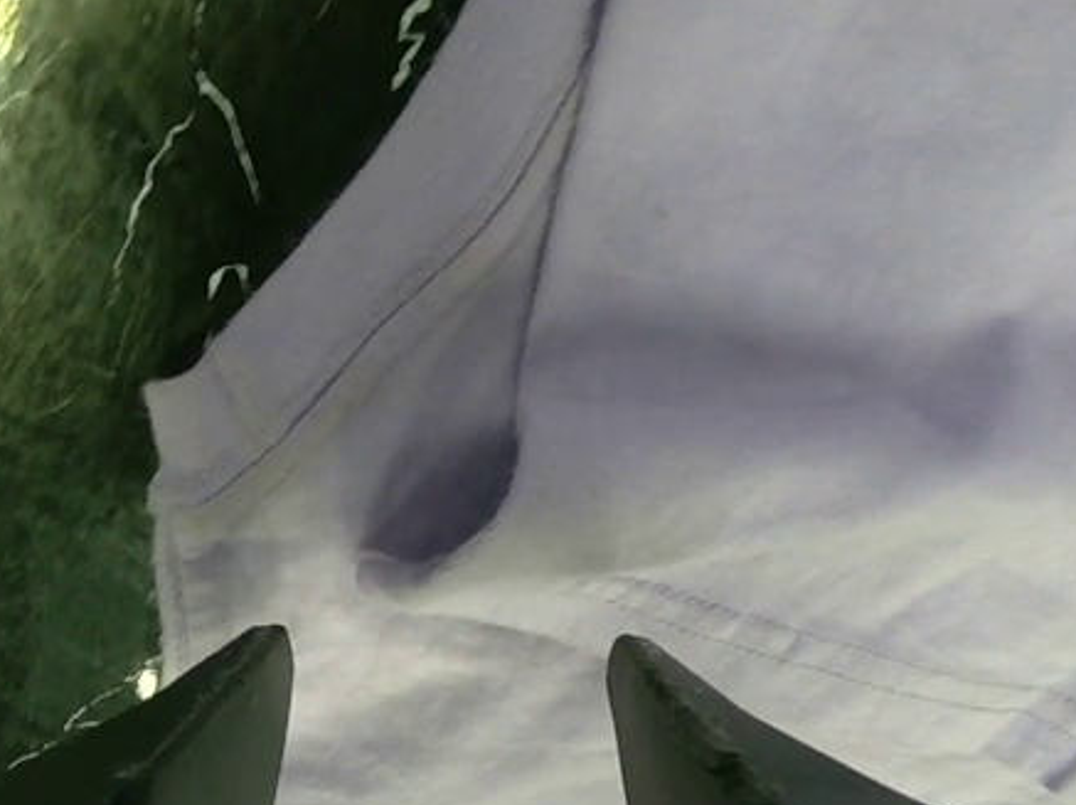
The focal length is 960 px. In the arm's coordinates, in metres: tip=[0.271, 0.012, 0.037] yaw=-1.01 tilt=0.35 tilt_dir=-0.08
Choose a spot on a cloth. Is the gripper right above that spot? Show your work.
Cloth: at (766, 313)
Where the gripper would land: (426, 584)
Error right in the image ~ 0.058 m
Error up in the image ~ 0.042 m
Image right, in the arm's axes = (cos(yaw), sin(yaw)) = (cos(-1.01), sin(-1.01)) = (0.532, -0.847)
Image up, in the arm's axes = (-sin(yaw), cos(yaw)) = (0.847, 0.532)
Move = error right * image right + error up * image up = 0.058 * (0.532, -0.847) + 0.042 * (0.847, 0.532) = (0.066, -0.027) m
New position = tip + move = (0.271, 0.012) + (0.066, -0.027) = (0.337, -0.015) m
Distance to move = sqrt(0.066**2 + (-0.027)**2) = 0.071 m
Lined up (within 0.02 m)? 0.071 >= 0.02, so no
